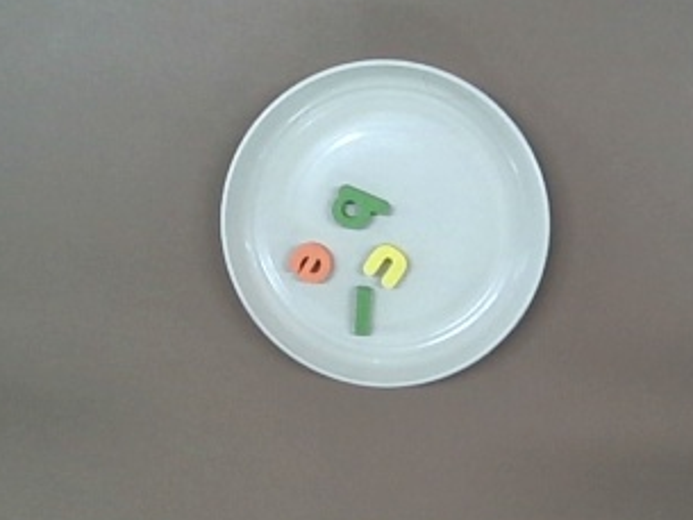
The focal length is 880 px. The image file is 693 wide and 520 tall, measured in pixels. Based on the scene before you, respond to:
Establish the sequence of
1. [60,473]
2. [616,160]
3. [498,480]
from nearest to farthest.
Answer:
[616,160], [498,480], [60,473]

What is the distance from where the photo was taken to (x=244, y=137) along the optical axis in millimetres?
534

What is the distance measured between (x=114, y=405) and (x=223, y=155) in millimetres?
184

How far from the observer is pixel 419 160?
54.5 cm

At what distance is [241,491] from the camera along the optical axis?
59.7cm

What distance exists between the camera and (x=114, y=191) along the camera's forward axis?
0.578 meters

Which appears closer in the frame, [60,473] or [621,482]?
[621,482]

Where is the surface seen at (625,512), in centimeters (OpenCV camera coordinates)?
(18.6, 16.8, 56.4)

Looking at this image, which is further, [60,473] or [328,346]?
[60,473]

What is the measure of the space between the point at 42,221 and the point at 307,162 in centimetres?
17.8

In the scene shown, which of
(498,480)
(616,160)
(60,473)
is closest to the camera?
(616,160)

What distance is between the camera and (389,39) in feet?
1.776

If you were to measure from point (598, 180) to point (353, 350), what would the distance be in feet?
0.616

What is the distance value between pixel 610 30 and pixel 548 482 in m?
0.291

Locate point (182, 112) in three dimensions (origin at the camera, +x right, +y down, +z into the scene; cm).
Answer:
(-10.1, -9.2, 56.4)

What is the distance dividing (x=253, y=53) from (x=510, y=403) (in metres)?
0.274

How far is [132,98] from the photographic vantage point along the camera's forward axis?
1.860 ft

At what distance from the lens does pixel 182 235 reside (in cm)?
57.6

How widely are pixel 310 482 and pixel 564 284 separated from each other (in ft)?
0.703

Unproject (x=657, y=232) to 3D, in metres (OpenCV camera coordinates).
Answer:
(0.195, -0.017, 0.536)

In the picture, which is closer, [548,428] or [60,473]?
[548,428]

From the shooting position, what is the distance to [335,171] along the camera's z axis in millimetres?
552

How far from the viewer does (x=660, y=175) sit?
531 mm
